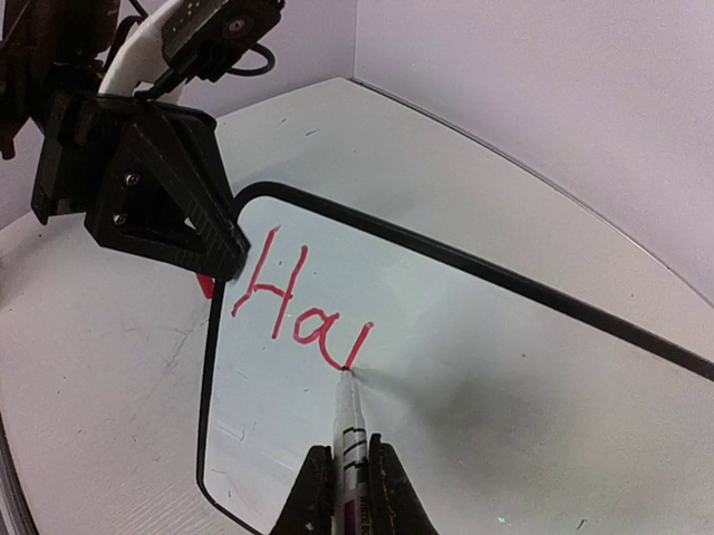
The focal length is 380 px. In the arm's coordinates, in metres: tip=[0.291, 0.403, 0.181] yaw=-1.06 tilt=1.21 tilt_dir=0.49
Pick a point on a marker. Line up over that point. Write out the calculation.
Marker: pixel (353, 521)
Spot straight below the gripper: (343, 520)
Error right in the image ~ -0.003 m
Error up in the image ~ -0.019 m
Image right, in the arm's axes = (cos(yaw), sin(yaw)) = (cos(-1.06), sin(-1.06)) = (0.489, -0.872)
Image up, in the arm's axes = (-sin(yaw), cos(yaw)) = (0.872, 0.489)
Move = error right * image right + error up * image up = -0.003 * (0.489, -0.872) + (-0.019) * (0.872, 0.489) = (-0.018, -0.007) m
Target = tip + move = (0.291, 0.403) + (-0.018, -0.007) = (0.273, 0.396) m
Distance to move = sqrt((-0.018)**2 + (-0.007)**2) = 0.019 m
Already lined up (within 0.02 m)? 0.019 < 0.02, so yes
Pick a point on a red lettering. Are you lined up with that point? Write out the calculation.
Red lettering: pixel (286, 294)
Spot straight below the gripper: (343, 520)
Error right in the image ~ -0.027 m
Error up in the image ~ 0.069 m
Image right, in the arm's axes = (cos(yaw), sin(yaw)) = (cos(-1.06), sin(-1.06)) = (0.489, -0.872)
Image up, in the arm's axes = (-sin(yaw), cos(yaw)) = (0.872, 0.489)
Move = error right * image right + error up * image up = -0.027 * (0.489, -0.872) + 0.069 * (0.872, 0.489) = (0.047, 0.057) m
Target = tip + move = (0.291, 0.403) + (0.047, 0.057) = (0.338, 0.460) m
Distance to move = sqrt(0.047**2 + 0.057**2) = 0.074 m
Lined up (within 0.02 m)? 0.074 >= 0.02, so no
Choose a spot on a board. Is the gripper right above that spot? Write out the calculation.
Board: pixel (511, 406)
Spot straight below the gripper: (343, 520)
Error right in the image ~ 0.056 m
Error up in the image ~ 0.020 m
Image right, in the arm's axes = (cos(yaw), sin(yaw)) = (cos(-1.06), sin(-1.06)) = (0.489, -0.872)
Image up, in the arm's axes = (-sin(yaw), cos(yaw)) = (0.872, 0.489)
Move = error right * image right + error up * image up = 0.056 * (0.489, -0.872) + 0.020 * (0.872, 0.489) = (0.045, -0.039) m
Target = tip + move = (0.291, 0.403) + (0.045, -0.039) = (0.336, 0.364) m
Distance to move = sqrt(0.045**2 + (-0.039)**2) = 0.060 m
Lined up (within 0.02 m)? 0.060 >= 0.02, so no
